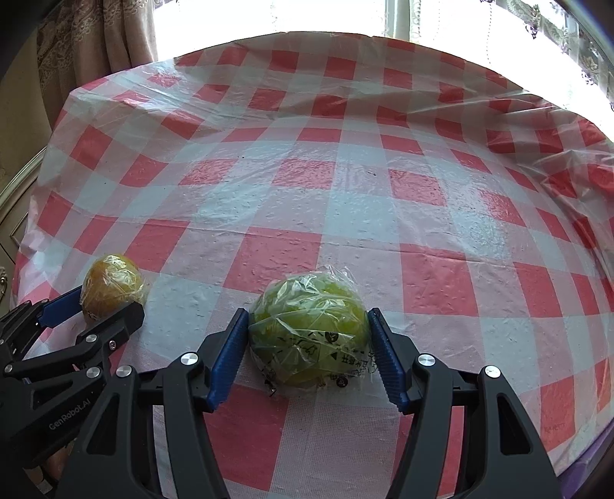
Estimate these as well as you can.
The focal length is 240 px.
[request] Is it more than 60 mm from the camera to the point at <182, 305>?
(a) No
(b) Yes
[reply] b
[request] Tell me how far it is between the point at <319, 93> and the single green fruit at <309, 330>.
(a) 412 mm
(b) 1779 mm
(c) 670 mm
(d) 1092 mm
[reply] a
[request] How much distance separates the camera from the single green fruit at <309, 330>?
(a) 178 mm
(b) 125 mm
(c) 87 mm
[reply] c
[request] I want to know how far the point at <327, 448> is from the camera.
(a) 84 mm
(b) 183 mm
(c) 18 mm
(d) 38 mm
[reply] a
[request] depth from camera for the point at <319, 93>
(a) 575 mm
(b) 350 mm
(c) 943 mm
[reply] b
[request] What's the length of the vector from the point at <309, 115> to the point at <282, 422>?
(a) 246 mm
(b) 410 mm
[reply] b
